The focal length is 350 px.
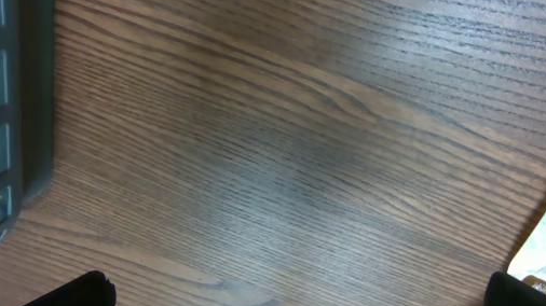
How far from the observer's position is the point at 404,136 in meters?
0.187

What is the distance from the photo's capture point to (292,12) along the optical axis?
0.179 metres

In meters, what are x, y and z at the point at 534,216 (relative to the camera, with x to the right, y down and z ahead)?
(0.147, 0.035, 0.186)

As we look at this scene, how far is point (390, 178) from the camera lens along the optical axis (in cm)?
19.6

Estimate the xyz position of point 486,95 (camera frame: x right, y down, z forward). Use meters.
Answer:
(0.109, -0.029, 0.173)

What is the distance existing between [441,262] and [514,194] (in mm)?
57

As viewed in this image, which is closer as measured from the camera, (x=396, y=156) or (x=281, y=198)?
(x=396, y=156)

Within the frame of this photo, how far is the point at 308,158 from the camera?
202 millimetres

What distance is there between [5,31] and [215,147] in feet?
0.361

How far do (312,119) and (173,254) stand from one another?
136 millimetres

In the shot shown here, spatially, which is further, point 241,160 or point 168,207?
point 168,207

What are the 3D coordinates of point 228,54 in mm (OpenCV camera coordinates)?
(-24, -53, 192)

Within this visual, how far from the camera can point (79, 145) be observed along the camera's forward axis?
0.751 ft

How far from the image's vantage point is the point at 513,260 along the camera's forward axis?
193mm

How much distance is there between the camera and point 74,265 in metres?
0.264

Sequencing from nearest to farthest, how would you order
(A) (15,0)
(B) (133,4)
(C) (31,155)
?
(A) (15,0)
(B) (133,4)
(C) (31,155)

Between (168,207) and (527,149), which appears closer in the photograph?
(527,149)

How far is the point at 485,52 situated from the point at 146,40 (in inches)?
6.95

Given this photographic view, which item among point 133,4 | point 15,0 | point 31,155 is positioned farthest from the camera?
point 31,155

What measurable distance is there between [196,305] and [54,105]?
0.164 m

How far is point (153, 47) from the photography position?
199 millimetres

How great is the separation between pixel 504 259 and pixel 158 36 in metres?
0.236

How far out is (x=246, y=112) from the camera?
20.0cm
